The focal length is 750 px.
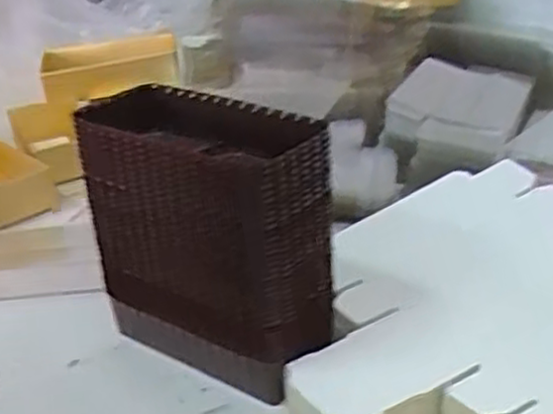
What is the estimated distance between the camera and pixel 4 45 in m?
0.920

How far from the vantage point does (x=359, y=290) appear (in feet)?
1.244

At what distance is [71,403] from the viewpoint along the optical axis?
35.4 cm

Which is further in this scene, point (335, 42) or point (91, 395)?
point (335, 42)

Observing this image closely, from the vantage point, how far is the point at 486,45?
0.641 metres

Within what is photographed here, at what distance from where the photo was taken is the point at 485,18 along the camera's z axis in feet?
2.532

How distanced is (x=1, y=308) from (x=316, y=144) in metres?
0.232

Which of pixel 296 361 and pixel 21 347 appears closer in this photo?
pixel 296 361

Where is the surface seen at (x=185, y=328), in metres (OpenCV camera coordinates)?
(-0.043, 0.058, 0.354)

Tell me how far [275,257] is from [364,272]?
0.094m

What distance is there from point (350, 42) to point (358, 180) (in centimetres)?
17.4

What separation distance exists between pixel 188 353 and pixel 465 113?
0.283 metres

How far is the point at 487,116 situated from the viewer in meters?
0.536

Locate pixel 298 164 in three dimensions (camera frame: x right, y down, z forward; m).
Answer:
(0.009, -0.017, 0.296)

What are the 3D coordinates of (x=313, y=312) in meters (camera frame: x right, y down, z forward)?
(0.017, 0.047, 0.332)

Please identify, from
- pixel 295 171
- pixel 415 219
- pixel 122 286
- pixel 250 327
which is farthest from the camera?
pixel 415 219

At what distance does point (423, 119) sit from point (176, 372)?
251 millimetres

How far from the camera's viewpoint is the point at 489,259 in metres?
0.383

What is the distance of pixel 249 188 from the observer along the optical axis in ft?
0.958

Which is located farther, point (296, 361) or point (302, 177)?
point (296, 361)

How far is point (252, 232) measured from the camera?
30.5cm

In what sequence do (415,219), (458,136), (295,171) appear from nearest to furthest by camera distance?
(295,171), (415,219), (458,136)

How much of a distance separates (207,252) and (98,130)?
0.072 meters
